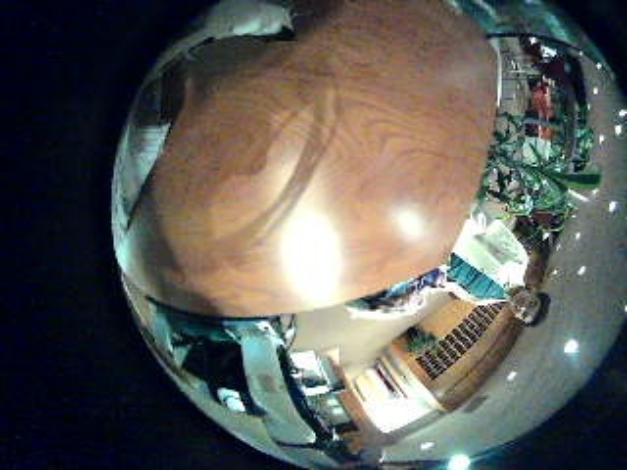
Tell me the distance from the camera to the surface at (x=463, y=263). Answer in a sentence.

It's about 66.6 cm away.

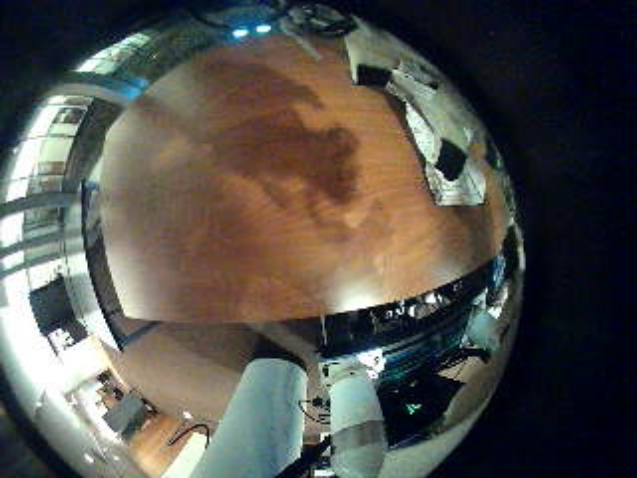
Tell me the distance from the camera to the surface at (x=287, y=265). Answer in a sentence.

It's about 17.3 cm away.

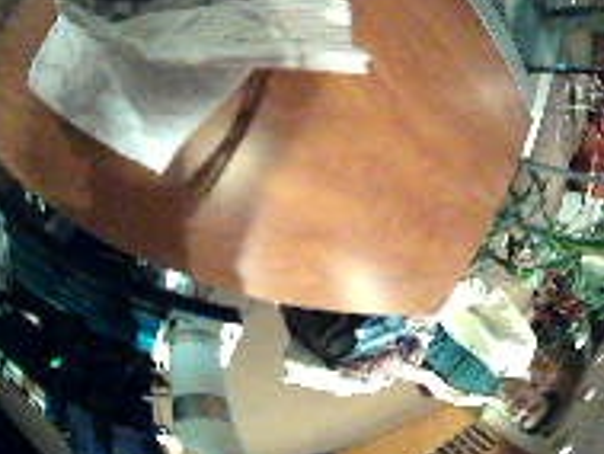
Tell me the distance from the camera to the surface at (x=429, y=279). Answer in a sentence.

It's about 49.6 cm away.

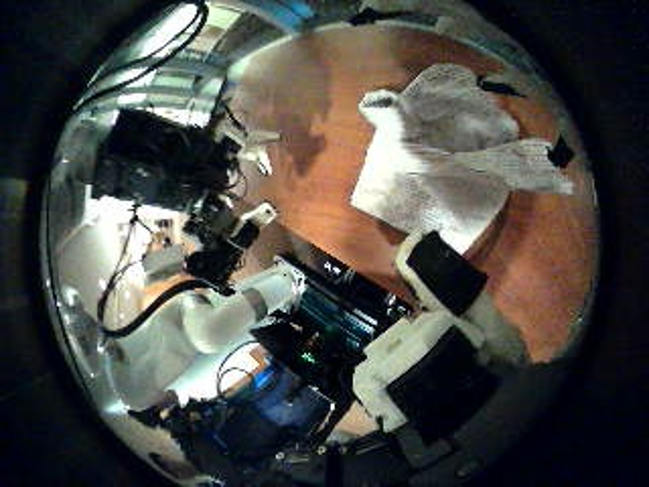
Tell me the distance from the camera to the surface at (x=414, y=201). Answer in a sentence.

It's about 20.9 cm away.

